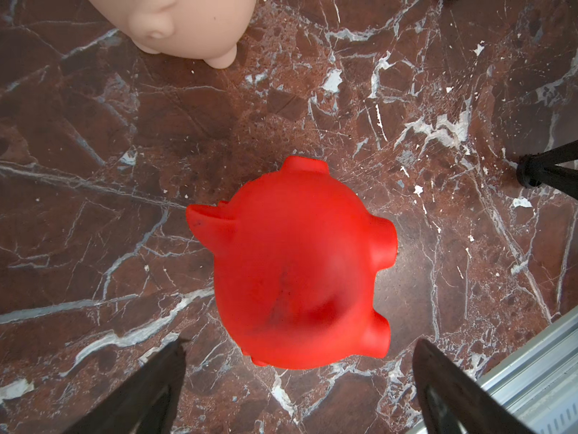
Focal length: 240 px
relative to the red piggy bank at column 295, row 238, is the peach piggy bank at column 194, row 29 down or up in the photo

up

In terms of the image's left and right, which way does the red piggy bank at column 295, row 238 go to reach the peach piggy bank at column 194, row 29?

left

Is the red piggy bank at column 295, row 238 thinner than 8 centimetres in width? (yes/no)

no

